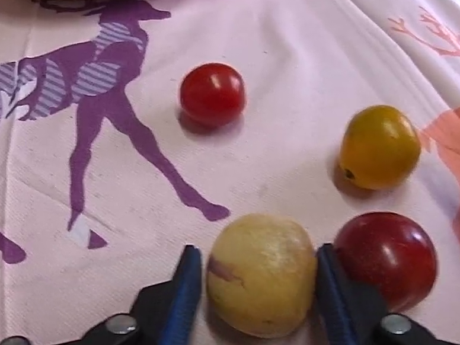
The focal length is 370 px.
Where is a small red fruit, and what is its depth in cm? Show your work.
Location: (212, 95)
Opposite edges: (208, 63), (216, 131)
Apparent span = √((216 − 208)² + (131 − 63)²) = 68 px
Physical span ≈ 3.1 cm
Distance = focal length × physical span / apparent span = 370 × 3.1 / 68 = 16.9 cm
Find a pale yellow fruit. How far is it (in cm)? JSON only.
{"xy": [262, 275], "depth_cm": 9.2}
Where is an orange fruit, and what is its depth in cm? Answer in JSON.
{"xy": [379, 147], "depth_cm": 14.1}
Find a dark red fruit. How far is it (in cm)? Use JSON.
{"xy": [387, 259], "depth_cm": 10.1}
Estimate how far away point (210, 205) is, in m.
0.146
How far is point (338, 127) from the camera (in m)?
0.183
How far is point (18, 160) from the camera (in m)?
0.143
